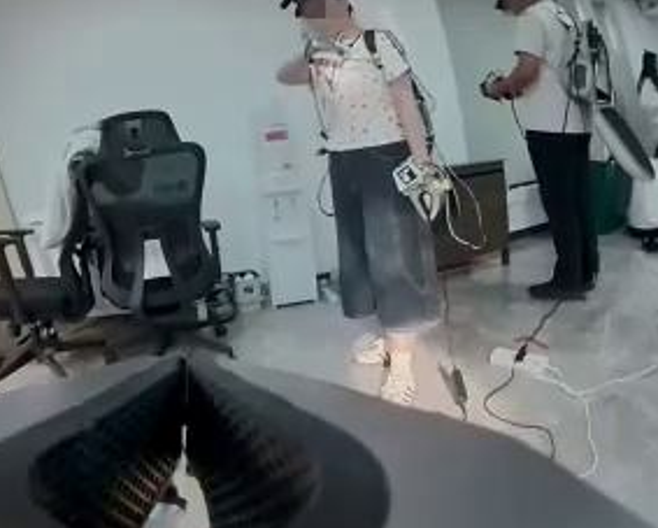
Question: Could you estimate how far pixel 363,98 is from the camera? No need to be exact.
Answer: 46in

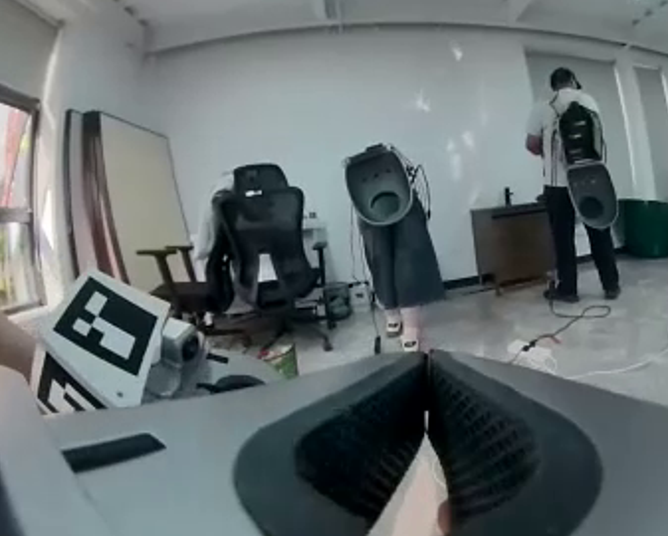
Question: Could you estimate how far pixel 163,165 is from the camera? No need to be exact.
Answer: 110in

